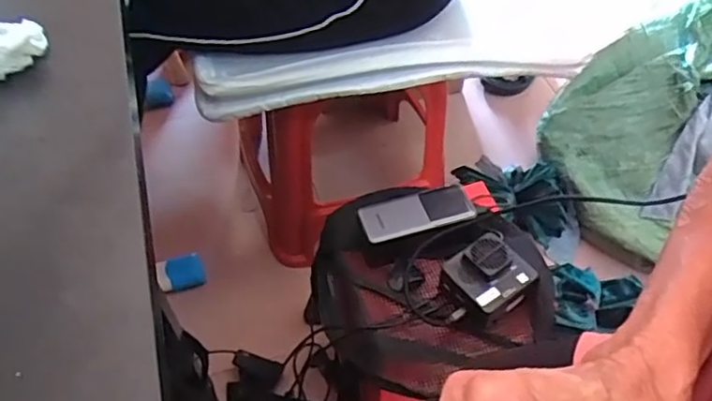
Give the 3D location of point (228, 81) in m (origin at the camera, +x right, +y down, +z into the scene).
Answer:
(-0.156, -0.145, 0.734)

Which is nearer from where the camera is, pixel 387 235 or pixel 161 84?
pixel 387 235

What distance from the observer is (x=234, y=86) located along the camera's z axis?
2.397 ft

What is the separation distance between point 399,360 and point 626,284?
0.538 metres

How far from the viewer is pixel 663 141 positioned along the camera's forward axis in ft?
3.468

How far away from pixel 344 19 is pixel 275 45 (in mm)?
92

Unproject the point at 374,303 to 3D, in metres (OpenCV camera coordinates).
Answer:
(0.020, 0.113, 0.660)

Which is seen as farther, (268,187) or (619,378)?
(268,187)

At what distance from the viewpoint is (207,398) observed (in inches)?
35.62

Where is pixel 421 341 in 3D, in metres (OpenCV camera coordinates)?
(0.069, 0.149, 0.636)

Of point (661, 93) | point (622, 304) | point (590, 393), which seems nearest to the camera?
point (590, 393)

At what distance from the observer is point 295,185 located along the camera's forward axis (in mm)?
1026

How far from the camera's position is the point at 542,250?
1094 millimetres

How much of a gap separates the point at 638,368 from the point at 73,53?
28.5 cm

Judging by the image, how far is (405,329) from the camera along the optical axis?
640mm

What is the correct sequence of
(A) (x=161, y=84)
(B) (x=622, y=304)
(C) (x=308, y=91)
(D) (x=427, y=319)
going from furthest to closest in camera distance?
1. (A) (x=161, y=84)
2. (B) (x=622, y=304)
3. (C) (x=308, y=91)
4. (D) (x=427, y=319)

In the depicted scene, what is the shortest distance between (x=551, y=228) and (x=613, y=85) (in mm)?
283

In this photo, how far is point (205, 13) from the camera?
0.845m

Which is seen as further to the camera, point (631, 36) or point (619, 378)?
point (631, 36)

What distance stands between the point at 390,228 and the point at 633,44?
0.723m

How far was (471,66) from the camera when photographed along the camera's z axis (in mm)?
761

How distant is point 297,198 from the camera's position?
104.0cm

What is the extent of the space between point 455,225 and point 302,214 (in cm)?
43.3
